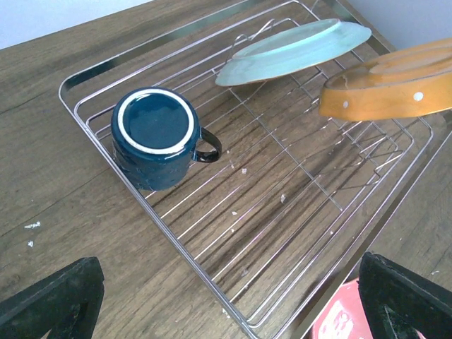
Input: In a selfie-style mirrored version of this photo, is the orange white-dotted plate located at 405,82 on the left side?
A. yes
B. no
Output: A
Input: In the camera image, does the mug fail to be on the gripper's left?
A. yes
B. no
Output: B
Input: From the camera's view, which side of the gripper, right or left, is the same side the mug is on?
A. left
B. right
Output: A
